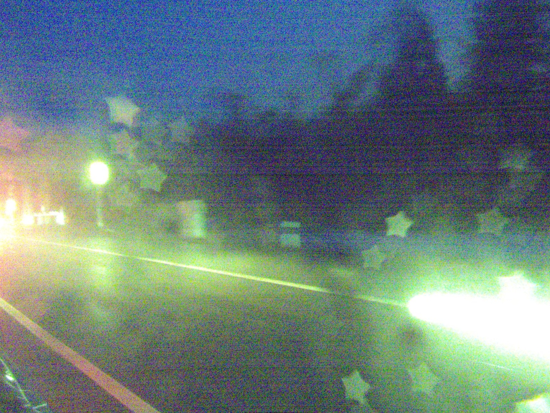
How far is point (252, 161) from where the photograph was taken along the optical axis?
2603 cm

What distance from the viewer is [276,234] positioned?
56.6 ft

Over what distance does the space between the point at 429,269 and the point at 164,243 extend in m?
11.9

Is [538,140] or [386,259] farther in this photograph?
[538,140]

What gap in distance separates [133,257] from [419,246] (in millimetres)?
9948

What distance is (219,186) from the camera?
21847 mm

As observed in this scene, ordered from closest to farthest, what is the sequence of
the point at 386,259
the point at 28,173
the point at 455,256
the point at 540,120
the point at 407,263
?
the point at 407,263 → the point at 386,259 → the point at 455,256 → the point at 540,120 → the point at 28,173

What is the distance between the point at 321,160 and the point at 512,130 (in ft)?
33.2

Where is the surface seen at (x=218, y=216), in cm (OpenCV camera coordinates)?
(-371, 66, 2277)

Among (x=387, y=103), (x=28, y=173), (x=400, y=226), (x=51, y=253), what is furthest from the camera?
(x=28, y=173)

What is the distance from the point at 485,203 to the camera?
14.3 meters

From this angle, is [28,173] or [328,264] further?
[28,173]

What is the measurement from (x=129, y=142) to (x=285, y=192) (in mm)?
70079

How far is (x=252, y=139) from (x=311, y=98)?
27.8 m

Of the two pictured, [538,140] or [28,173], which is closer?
[538,140]

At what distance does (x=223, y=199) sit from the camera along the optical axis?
83.2 feet

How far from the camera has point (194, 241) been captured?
16.7 m

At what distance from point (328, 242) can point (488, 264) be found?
271 inches

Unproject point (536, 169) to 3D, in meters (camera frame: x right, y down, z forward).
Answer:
(10.14, -1.40, 13.02)

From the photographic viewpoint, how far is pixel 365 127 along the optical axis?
1439mm

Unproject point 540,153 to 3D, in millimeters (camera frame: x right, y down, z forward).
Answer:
(9847, -1904, 12443)

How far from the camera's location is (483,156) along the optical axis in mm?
14013

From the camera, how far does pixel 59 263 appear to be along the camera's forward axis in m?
9.54
